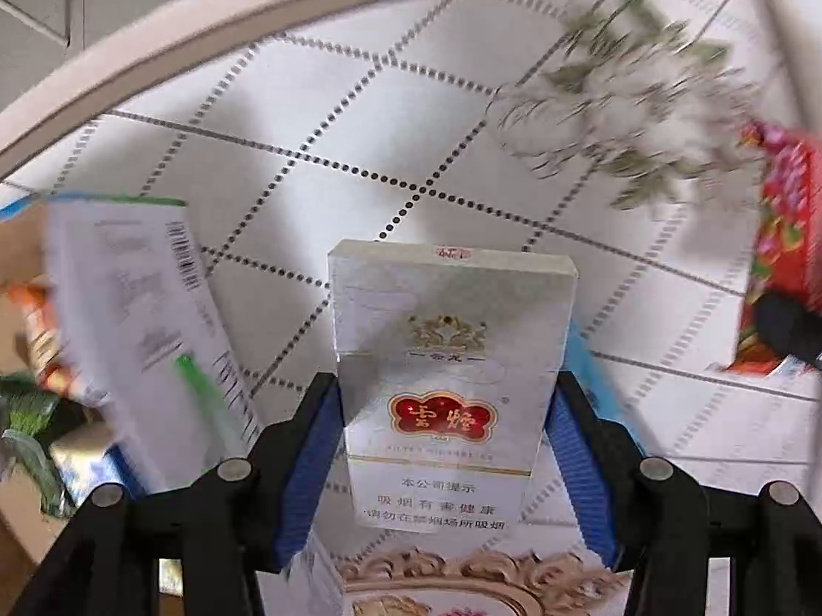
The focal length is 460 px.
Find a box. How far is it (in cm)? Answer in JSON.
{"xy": [448, 340], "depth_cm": 10.3}
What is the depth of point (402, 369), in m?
0.11
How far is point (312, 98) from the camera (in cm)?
19.9
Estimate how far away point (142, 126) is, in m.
0.19
